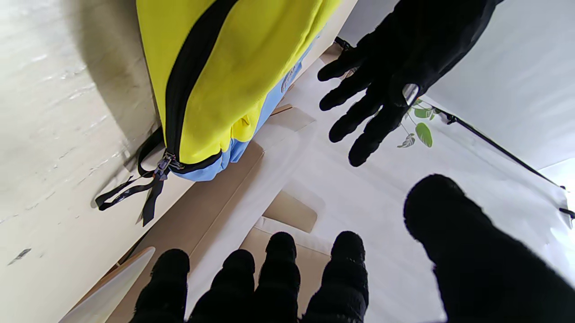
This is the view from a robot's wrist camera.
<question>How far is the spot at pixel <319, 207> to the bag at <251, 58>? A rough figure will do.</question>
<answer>0.54 m</answer>
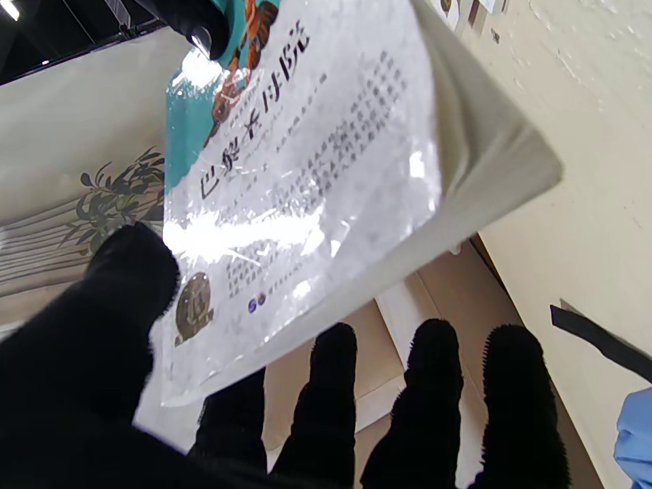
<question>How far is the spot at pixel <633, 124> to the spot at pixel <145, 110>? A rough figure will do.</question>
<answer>0.81 m</answer>
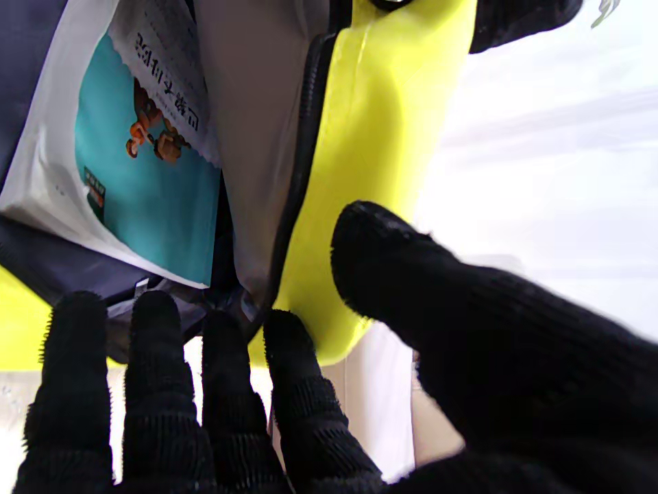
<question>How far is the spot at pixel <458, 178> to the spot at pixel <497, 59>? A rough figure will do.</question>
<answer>0.25 m</answer>
